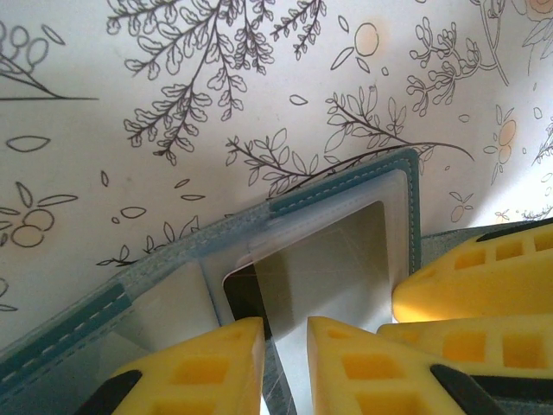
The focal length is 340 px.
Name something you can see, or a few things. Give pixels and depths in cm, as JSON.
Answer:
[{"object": "open card holder", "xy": [346, 194], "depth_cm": 10.4}]

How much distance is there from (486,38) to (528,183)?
90 millimetres

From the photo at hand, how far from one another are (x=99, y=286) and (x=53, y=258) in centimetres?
1.2

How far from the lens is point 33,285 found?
0.071 meters

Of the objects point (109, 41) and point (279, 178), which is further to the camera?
point (279, 178)

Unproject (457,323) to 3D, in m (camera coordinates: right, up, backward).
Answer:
(0.047, -0.030, -0.088)

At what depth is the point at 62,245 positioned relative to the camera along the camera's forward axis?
7.1 centimetres

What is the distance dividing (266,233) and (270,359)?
3.9 cm

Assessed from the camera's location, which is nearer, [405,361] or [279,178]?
[405,361]

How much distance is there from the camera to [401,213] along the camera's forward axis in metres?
0.119

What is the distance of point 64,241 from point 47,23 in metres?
0.042

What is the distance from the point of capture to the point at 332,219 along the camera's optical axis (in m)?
0.101

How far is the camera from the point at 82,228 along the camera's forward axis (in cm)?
7.3

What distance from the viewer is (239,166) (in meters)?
0.087

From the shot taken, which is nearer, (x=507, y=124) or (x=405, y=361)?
(x=405, y=361)

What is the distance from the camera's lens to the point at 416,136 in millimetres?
118

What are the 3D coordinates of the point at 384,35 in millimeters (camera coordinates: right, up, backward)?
(31, 50, -98)

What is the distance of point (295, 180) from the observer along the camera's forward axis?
9.8 centimetres
